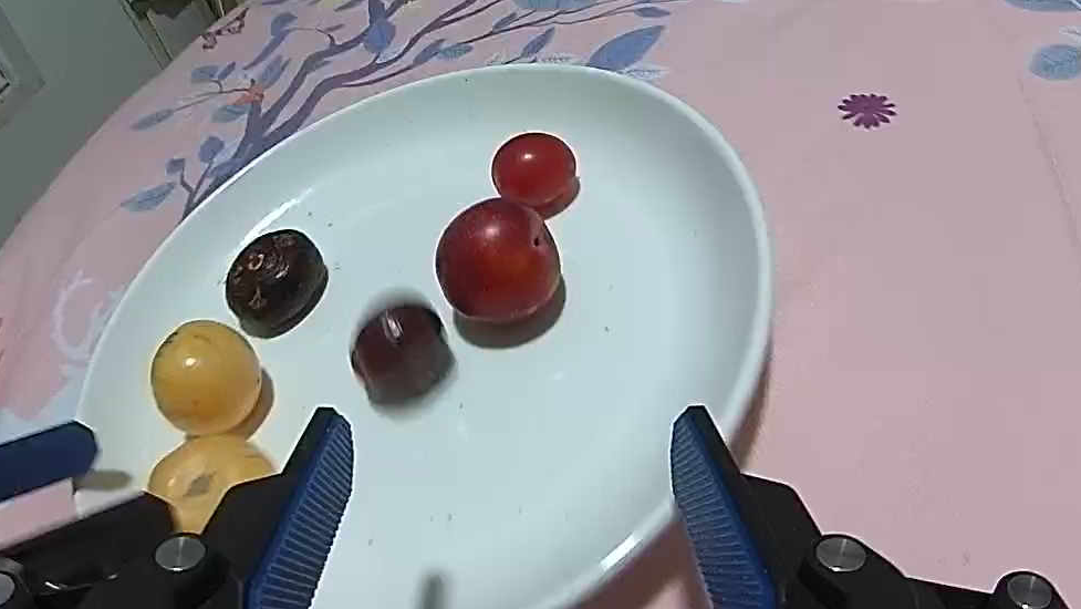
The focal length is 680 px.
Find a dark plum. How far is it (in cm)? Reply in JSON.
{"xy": [398, 352], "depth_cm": 20.2}
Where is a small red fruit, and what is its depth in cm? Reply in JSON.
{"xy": [533, 173], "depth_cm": 25.0}
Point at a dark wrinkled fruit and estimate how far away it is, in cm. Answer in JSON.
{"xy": [276, 280], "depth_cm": 25.2}
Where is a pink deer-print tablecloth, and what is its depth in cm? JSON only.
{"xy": [1007, 269], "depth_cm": 18.3}
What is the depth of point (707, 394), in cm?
16.4
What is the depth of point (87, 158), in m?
0.48
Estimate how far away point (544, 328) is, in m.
0.22
